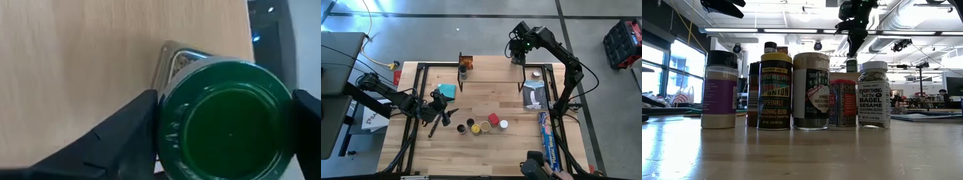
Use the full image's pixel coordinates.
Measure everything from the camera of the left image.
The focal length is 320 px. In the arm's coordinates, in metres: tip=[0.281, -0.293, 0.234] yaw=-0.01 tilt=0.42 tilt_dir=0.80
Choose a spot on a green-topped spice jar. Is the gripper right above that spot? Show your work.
Green-topped spice jar: pixel (225, 128)
Spot straight below the gripper: (225, 102)
Gap right in the image: about -0.006 m
Gap up in the image: about -0.004 m
Image right, in the arm's axes = (cos(yaw), sin(yaw)) = (cos(-0.01), sin(-0.01)) = (1.000, -0.010)
Image up, in the arm's axes = (-sin(yaw), cos(yaw)) = (0.010, 1.000)
Move = gap right * image right + gap up * image up = -0.006 * (1.000, -0.010) + (-0.004) * (0.010, 1.000) = (-0.006, -0.004) m
New position = tip + move = (0.281, -0.293) + (-0.006, -0.004) = (0.275, -0.297) m
Distance to move = sqrt((-0.006)^2 + (-0.004)^2) = 0.007 m
Lined up (within 0.02 m)? 0.007 < 0.02, so yes
